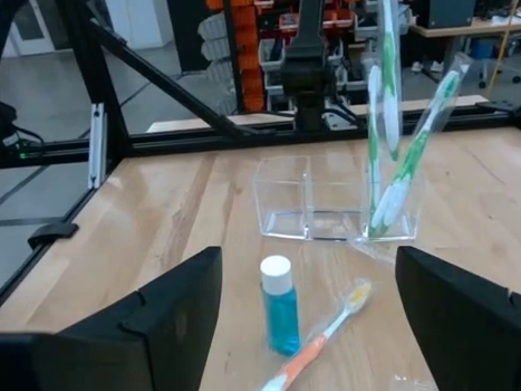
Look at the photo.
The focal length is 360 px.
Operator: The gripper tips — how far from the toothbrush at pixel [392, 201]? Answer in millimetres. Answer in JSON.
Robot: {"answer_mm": 306}
